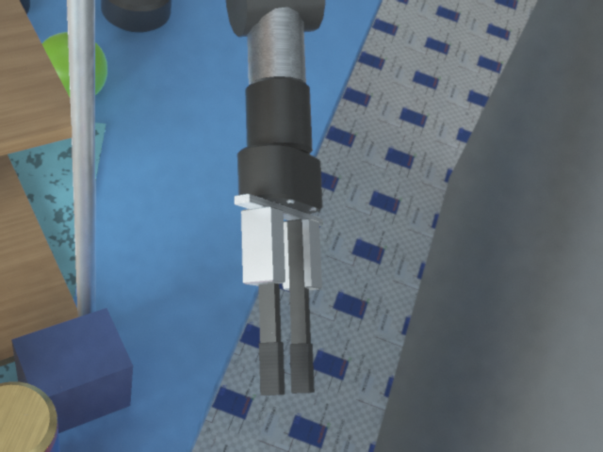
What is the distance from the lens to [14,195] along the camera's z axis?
736 mm

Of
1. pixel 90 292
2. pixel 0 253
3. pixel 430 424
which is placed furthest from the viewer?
pixel 430 424

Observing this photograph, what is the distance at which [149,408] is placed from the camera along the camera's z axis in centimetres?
65.7

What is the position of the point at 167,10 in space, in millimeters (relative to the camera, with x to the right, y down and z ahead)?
(-139, -223, 900)

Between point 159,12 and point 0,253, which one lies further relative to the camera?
point 159,12

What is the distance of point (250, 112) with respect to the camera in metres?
0.62

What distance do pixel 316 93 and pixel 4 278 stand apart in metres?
0.37

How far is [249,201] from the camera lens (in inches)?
22.36

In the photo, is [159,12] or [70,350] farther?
[159,12]

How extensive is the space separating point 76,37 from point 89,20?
0.040 ft

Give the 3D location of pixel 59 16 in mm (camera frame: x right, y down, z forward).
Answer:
(-248, -216, 894)

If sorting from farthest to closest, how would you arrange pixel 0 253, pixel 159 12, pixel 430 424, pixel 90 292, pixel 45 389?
1. pixel 430 424
2. pixel 159 12
3. pixel 0 253
4. pixel 90 292
5. pixel 45 389

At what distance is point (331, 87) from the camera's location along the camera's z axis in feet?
2.97

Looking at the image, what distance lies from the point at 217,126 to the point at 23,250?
0.756 ft

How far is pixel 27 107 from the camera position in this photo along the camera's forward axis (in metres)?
0.49

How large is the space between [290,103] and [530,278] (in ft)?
1.34

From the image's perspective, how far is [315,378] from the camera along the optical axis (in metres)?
1.70

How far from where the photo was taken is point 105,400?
2.049 ft

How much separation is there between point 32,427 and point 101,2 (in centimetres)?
53.5

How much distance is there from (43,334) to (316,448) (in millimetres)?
1082

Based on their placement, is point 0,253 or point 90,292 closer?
point 90,292

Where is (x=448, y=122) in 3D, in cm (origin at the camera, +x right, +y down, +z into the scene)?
(37.4, -26.2, 220.5)

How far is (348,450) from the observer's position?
5.319 ft
